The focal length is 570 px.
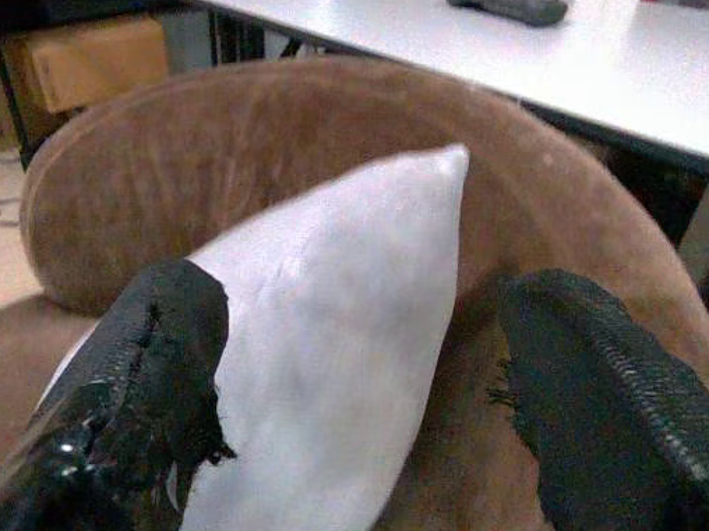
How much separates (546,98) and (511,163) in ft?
0.530

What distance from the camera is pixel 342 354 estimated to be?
0.224 metres

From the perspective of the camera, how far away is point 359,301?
0.234 meters

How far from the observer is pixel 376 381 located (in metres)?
0.242

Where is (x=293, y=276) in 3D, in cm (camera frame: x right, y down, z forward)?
(-2.3, 0.4, 21.5)

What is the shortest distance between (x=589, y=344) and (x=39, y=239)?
2.560ft

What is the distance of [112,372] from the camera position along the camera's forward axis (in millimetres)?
63

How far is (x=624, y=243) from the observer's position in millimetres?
395

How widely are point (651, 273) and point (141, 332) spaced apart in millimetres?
376

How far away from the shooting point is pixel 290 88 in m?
0.648

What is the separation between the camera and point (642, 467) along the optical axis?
6.5 cm

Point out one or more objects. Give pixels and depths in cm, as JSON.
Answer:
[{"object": "pillow", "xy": [318, 326], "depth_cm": 21.5}]

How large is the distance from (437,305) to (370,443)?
0.077 metres

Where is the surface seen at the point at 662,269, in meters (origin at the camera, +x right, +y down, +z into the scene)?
(0.201, 0.002, 0.382)

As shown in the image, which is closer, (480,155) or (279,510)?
(279,510)

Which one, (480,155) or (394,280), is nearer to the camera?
(394,280)

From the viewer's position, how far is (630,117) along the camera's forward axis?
54.9 cm

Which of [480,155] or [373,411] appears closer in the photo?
[373,411]
